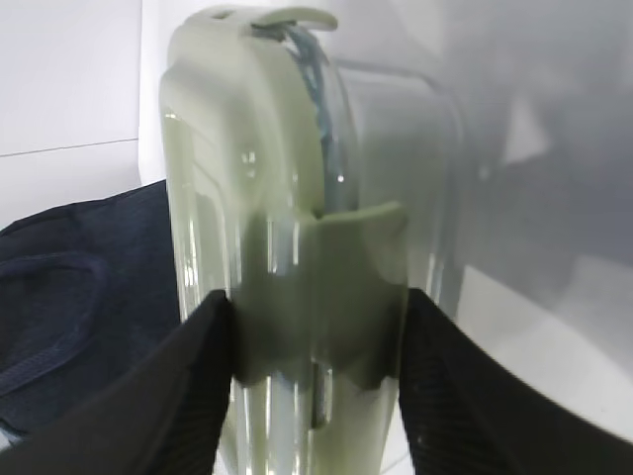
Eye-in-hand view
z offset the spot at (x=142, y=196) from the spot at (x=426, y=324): 15.3 inches
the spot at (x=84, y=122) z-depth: 29.6 inches
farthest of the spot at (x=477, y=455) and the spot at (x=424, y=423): the spot at (x=424, y=423)
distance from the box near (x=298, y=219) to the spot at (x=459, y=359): 1.5 inches
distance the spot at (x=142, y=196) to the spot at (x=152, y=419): 17.7 inches
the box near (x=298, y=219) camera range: 3.1 inches
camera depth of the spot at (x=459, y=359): 3.3 inches
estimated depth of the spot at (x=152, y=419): 2.7 inches
